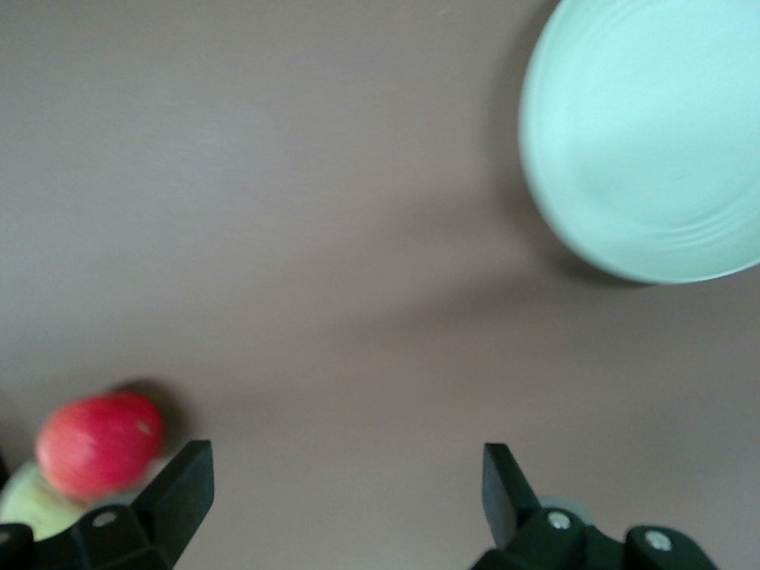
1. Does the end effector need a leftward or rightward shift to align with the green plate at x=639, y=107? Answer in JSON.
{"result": "right"}
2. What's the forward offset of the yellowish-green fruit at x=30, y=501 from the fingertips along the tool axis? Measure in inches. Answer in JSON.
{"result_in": 6.0}
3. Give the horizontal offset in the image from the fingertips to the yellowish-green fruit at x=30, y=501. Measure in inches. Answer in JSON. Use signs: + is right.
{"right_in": -9.5}
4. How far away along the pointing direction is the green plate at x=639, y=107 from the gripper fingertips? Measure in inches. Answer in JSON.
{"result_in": 6.3}
